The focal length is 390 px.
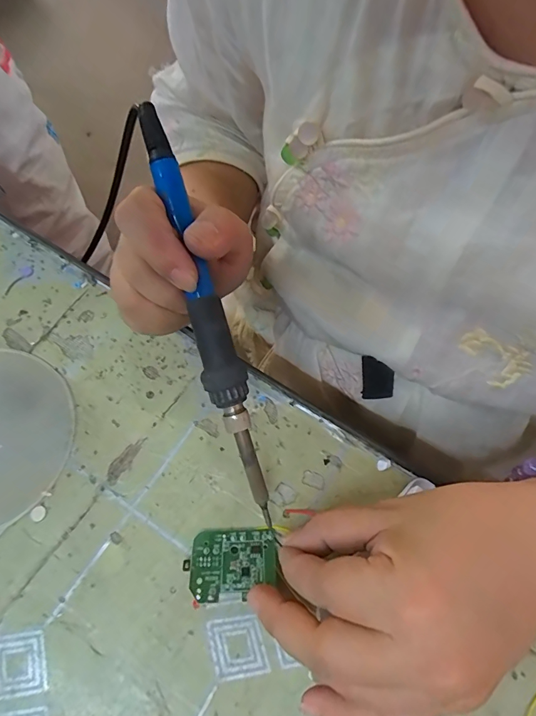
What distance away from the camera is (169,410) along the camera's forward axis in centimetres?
23.5

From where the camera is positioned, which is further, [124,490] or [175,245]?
[124,490]

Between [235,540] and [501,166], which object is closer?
[501,166]

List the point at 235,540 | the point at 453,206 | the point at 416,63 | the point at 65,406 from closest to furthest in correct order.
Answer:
the point at 416,63 → the point at 453,206 → the point at 235,540 → the point at 65,406

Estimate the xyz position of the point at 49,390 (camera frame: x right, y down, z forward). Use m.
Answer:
(-0.129, 0.019, 0.231)

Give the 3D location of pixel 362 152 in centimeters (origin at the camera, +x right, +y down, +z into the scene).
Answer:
(4.5, -9.7, 18.4)

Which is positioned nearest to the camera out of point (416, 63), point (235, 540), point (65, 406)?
point (416, 63)

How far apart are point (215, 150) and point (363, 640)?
316 mm

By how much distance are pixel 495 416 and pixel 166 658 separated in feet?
0.848

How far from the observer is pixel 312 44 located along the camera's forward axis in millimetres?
177

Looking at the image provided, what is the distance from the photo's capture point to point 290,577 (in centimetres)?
17.4

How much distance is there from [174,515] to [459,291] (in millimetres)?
195

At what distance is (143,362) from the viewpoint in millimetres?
247

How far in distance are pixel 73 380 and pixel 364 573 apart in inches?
7.65

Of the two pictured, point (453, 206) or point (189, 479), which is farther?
point (189, 479)

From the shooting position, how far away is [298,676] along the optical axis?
184 mm

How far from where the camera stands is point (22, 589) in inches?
7.65

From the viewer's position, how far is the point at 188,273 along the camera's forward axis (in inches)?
6.83

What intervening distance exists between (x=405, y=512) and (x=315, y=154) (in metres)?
0.178

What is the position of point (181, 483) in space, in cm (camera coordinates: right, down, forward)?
(-4.8, 7.1, 21.9)

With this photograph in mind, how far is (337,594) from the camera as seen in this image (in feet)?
0.489

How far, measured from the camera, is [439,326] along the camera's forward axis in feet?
0.782

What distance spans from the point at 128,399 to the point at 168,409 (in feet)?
0.084
